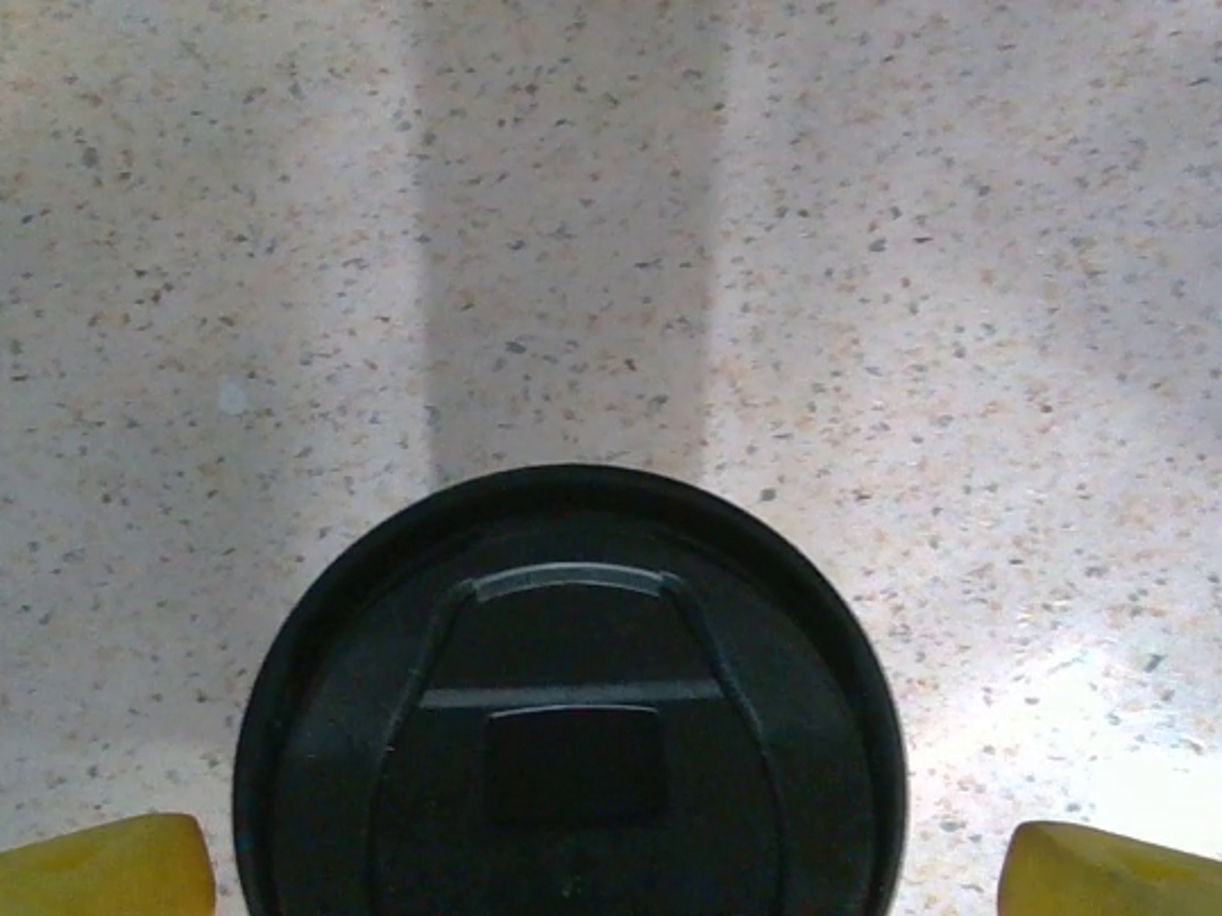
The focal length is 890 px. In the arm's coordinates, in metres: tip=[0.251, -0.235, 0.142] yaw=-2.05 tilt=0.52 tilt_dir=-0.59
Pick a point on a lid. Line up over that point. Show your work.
Lid: pixel (572, 799)
Going straight down, the gripper lands at: (597, 845)
Error right in the image: about -0.003 m
Error up in the image: about 0.005 m
Image right, in the arm's axes = (cos(yaw), sin(yaw)) = (cos(-2.05), sin(-2.05)) = (-0.461, -0.887)
Image up, in the arm's axes = (-sin(yaw), cos(yaw)) = (0.887, -0.461)
Move = error right * image right + error up * image up = -0.003 * (-0.461, -0.887) + 0.005 * (0.887, -0.461) = (0.006, 0.000) m
Target = tip + move = (0.251, -0.235) + (0.006, 0.000) = (0.257, -0.235) m
Length of the move = sqrt(0.006^2 + 0.000^2) = 0.006 m
Lined up already (within 0.02 m)? 0.006 < 0.02, so yes
